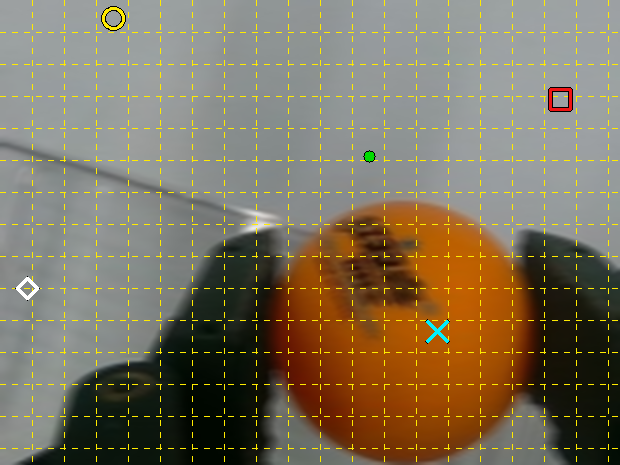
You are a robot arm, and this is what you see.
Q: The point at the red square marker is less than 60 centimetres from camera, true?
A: yes
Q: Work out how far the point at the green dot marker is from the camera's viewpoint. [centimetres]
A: 26.3 centimetres
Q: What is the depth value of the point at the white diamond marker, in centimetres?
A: 30.2 centimetres
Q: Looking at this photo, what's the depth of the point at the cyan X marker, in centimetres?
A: 7.3 centimetres
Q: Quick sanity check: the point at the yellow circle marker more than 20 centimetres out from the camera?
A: yes
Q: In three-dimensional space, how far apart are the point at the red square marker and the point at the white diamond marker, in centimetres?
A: 25.4 centimetres
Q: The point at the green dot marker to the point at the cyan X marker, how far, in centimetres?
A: 19.6 centimetres
